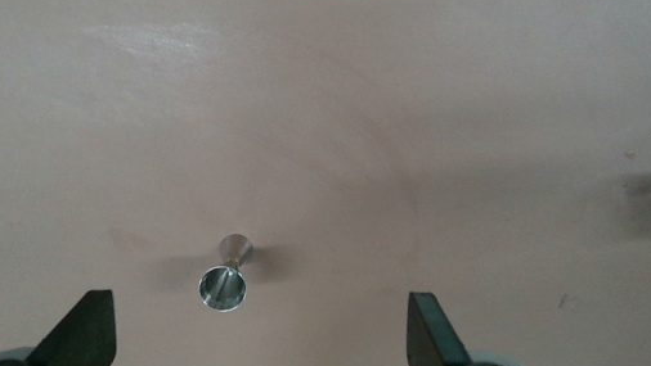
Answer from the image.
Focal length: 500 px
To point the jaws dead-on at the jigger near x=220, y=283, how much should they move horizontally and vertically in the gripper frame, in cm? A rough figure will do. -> left by 6 cm / down by 12 cm
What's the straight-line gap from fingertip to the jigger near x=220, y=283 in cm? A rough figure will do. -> 37 cm
